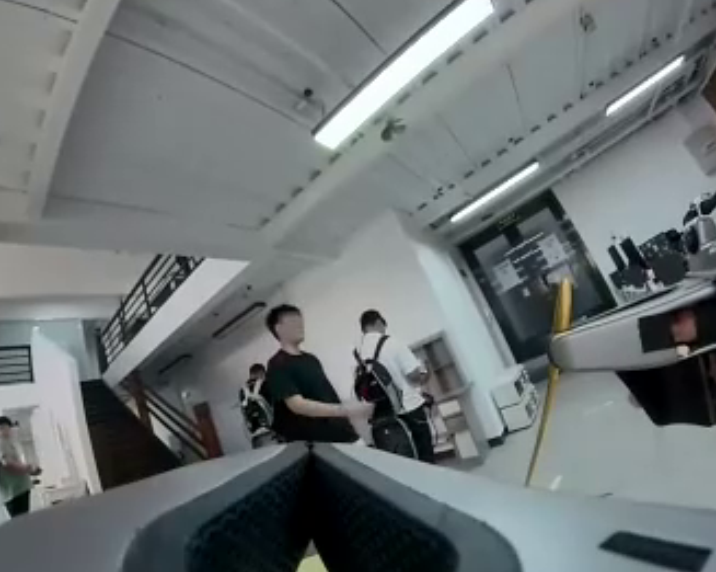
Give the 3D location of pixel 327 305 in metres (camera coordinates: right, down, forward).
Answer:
(-0.388, 0.253, 4.185)

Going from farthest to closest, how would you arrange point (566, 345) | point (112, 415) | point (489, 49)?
point (112, 415) > point (489, 49) > point (566, 345)

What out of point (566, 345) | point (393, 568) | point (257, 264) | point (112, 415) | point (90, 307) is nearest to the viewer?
point (393, 568)

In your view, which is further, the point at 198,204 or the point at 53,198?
the point at 198,204

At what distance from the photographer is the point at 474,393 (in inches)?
129.78

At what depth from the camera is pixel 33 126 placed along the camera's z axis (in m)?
1.115

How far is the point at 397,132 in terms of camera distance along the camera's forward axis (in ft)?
6.632

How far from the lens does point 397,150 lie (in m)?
2.890

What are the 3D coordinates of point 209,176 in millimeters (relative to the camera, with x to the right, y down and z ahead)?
(-1056, -797, 2150)

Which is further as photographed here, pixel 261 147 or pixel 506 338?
pixel 506 338

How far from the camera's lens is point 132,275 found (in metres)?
6.332

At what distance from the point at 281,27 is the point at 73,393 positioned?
3.621m

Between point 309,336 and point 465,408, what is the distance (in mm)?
2122

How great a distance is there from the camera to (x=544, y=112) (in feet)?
10.751

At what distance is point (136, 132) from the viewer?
1532 millimetres

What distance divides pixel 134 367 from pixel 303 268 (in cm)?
333.3

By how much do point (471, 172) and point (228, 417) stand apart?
16.910 ft

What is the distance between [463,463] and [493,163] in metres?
3.411

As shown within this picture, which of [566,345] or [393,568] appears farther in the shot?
[566,345]

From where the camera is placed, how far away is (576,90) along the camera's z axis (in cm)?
308.6

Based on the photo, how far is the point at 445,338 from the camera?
343.6 cm

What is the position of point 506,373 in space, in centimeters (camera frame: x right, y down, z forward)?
(179.4, 104.0, 380.1)

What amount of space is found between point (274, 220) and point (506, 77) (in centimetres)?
244.3
